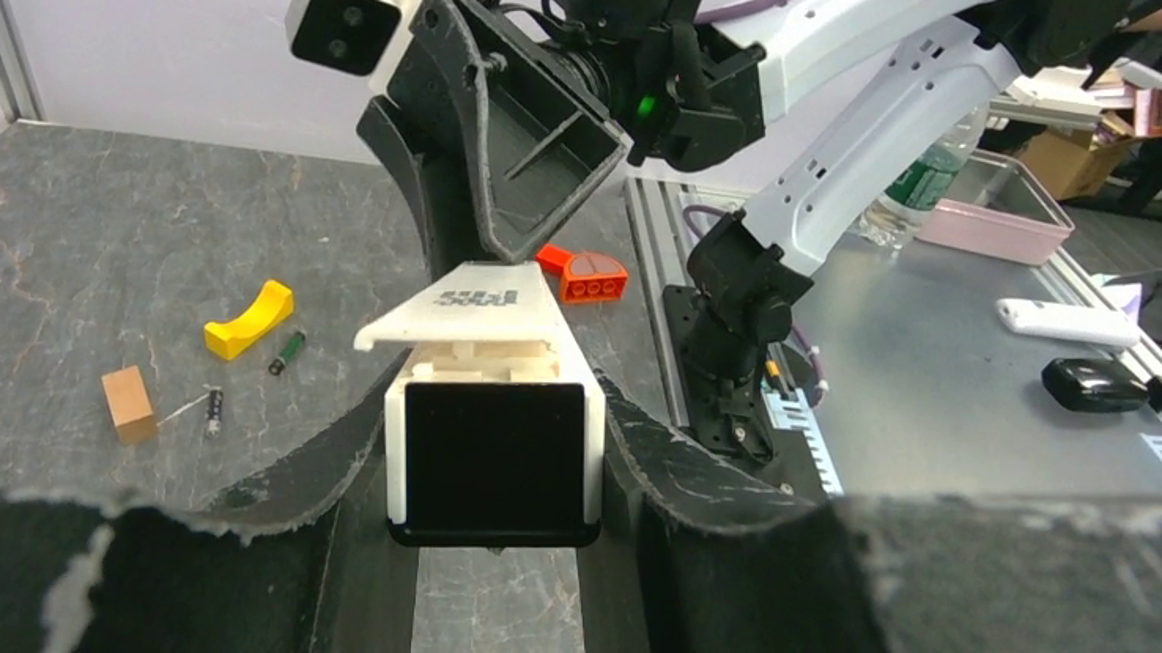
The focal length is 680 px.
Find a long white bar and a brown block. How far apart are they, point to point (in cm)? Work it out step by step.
Long white bar: pixel (490, 354), depth ≈ 10.6 cm
Brown block: pixel (128, 405), depth ≈ 47.8 cm
Difference across the image ≈ 27.6 cm
Depth difference = 47.8 - 10.6 = 37.2 cm
Straight-line distance = √(difference across the image² + depth difference²) = √(27.6² + 37.2²) = 46.3 cm
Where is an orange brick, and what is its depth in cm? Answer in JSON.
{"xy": [581, 273], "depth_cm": 65.5}
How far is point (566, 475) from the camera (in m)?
0.092
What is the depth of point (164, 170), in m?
0.727
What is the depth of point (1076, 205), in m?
2.834
